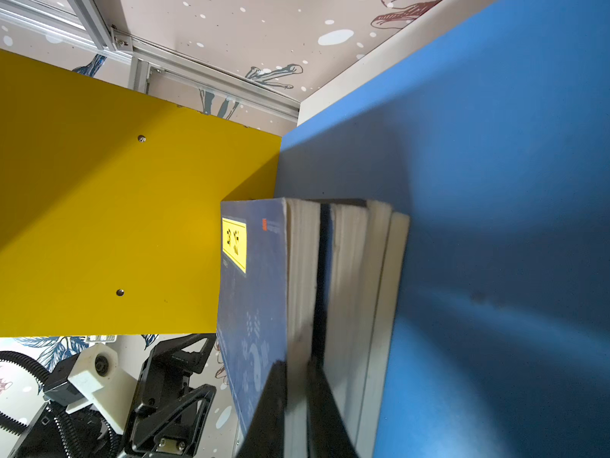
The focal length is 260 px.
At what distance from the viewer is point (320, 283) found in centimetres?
9.5

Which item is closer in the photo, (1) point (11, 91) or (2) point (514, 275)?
(2) point (514, 275)

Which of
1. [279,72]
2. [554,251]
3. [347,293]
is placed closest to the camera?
[554,251]

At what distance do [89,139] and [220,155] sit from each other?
0.340 ft

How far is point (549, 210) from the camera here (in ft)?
0.225

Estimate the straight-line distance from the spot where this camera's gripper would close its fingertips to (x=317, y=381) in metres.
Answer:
0.017

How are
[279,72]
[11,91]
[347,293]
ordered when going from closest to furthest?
1. [347,293]
2. [11,91]
3. [279,72]

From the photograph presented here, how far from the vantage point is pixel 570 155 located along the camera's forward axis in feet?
0.215

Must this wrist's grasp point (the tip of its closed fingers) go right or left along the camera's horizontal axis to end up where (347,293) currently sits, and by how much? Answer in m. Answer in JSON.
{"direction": "right", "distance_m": 0.020}

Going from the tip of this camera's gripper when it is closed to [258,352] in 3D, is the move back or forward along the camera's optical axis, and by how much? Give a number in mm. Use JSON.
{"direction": "forward", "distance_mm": 27}

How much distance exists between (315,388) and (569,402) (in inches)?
2.40

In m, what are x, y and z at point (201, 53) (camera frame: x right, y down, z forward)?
(-0.217, -0.342, 0.524)

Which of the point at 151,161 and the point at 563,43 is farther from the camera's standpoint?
the point at 151,161

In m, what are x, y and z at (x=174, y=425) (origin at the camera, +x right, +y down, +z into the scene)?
(-0.131, 0.184, 0.256)

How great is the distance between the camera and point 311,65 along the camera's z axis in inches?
19.39

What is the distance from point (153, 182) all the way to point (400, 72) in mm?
211

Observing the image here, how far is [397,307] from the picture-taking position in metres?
0.111

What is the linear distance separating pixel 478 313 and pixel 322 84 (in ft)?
1.837

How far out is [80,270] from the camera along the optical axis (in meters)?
0.208

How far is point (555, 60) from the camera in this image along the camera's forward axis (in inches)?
2.74

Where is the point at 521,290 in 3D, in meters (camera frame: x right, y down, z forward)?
(0.059, 0.016, 0.073)

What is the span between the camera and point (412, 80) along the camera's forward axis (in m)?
0.113

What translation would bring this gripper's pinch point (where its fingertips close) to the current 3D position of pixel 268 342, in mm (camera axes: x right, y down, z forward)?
(-11, -5, 13)

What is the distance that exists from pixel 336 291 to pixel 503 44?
0.299ft

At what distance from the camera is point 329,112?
18.5 centimetres

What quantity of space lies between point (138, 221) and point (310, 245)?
0.201 m

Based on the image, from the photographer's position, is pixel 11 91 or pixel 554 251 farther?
pixel 11 91
